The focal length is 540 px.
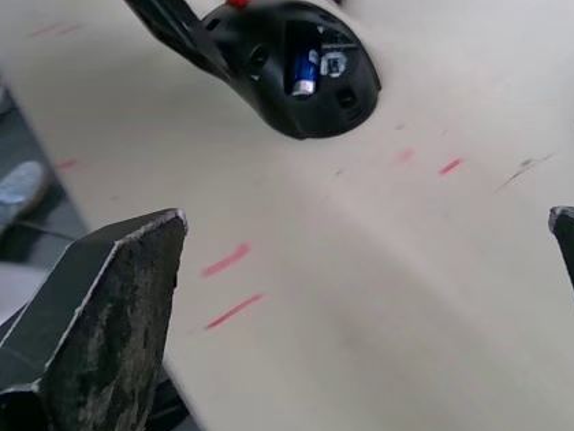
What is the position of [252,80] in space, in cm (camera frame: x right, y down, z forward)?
(-1.6, -6.2, 24.0)

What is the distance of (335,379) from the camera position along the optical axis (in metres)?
0.17

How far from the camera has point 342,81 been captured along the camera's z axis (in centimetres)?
23.4

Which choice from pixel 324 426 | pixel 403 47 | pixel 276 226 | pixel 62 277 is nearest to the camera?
pixel 62 277

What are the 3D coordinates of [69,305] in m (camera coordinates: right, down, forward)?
(-0.026, 0.011, 0.064)

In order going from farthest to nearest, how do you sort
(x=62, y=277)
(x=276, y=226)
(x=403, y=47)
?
(x=403, y=47), (x=276, y=226), (x=62, y=277)

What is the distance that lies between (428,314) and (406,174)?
0.06 metres

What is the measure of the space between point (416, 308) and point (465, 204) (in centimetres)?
5.1

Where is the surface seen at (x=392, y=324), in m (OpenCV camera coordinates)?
(0.036, 0.038, 0.182)

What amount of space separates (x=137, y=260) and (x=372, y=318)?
0.12 metres

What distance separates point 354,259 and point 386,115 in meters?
0.08

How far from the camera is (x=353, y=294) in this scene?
0.19m

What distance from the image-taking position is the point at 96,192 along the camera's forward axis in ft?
0.78

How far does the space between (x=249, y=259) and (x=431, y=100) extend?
0.12 m

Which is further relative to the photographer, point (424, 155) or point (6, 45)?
point (6, 45)

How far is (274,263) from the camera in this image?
204mm

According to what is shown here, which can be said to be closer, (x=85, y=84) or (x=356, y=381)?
(x=356, y=381)

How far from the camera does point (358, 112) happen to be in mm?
237

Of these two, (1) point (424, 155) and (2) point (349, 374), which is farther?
(1) point (424, 155)

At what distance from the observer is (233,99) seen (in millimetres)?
261

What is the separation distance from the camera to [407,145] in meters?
0.23

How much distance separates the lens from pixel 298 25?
0.24 metres

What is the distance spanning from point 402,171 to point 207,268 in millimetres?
90
